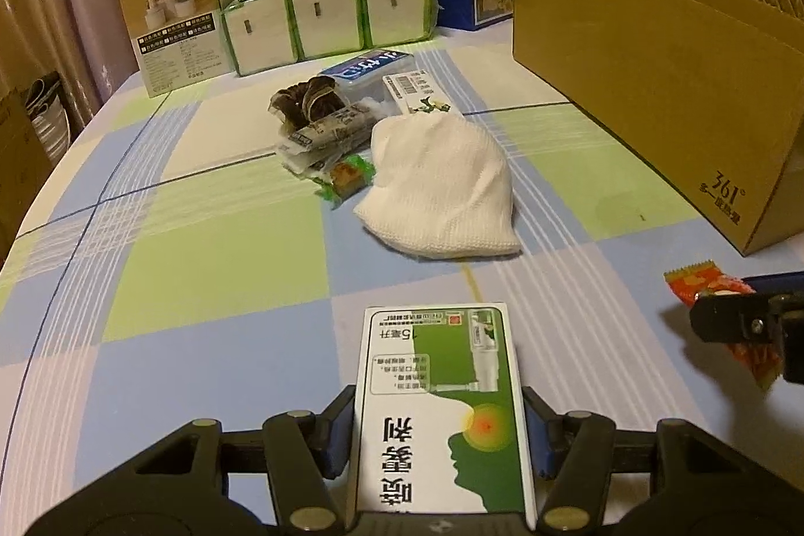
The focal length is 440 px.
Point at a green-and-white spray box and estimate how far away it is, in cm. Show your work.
Position in the image: (444, 410)
Edge pixels: (355, 407), (524, 414)
Apparent size = √((524 − 355)² + (414 − 407)²) = 169 px
True size ≈ 5.4 cm
Distance = focal length × true size / apparent size = 440 × 5.4 / 169 = 14.1 cm
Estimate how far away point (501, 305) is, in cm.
16.3
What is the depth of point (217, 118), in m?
0.383
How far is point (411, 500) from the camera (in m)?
0.114
